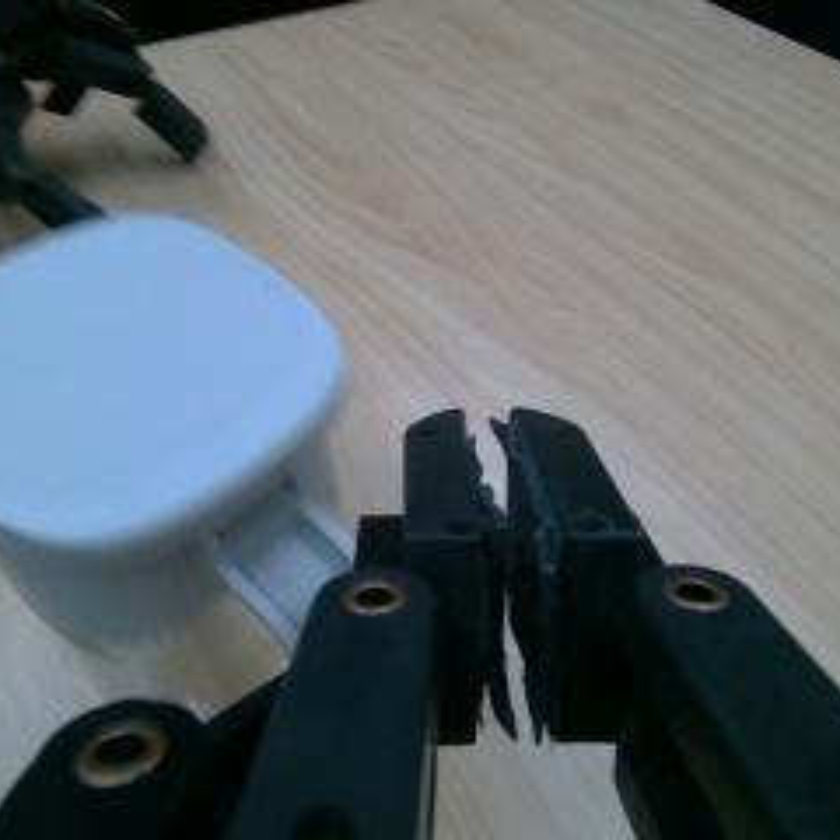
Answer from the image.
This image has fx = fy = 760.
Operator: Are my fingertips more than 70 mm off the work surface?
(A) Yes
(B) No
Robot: A
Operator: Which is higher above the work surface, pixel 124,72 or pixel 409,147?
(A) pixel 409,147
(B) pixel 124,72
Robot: B
